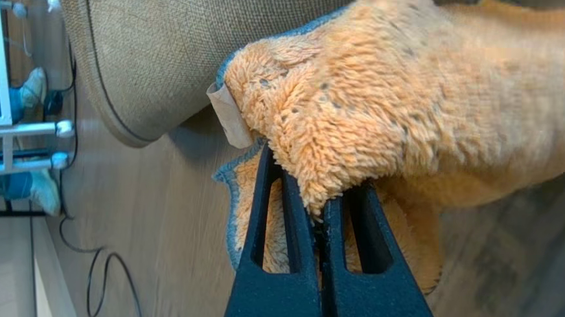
Prompt: What's the distance from my viewpoint to the spot at pixel x=166, y=288? Answer in a sentence.
Response: I'd say 0.741 m.

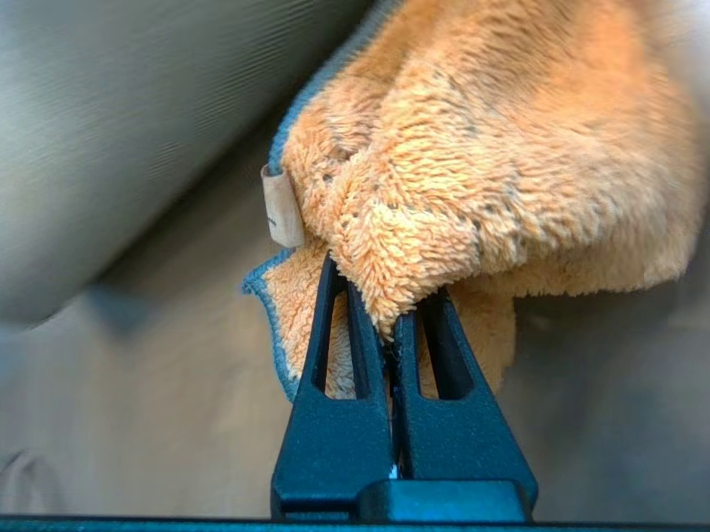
Prompt: What's the distance from my viewpoint to the spot at pixel x=523, y=304? Answer in a sentence.
Response: I'd say 0.184 m.

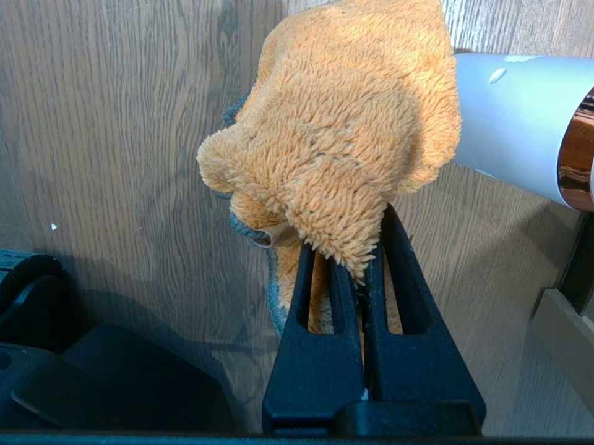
Prompt: What's the distance from my viewpoint to the spot at pixel x=43, y=69? Answer in a sentence.
Response: I'd say 0.390 m.

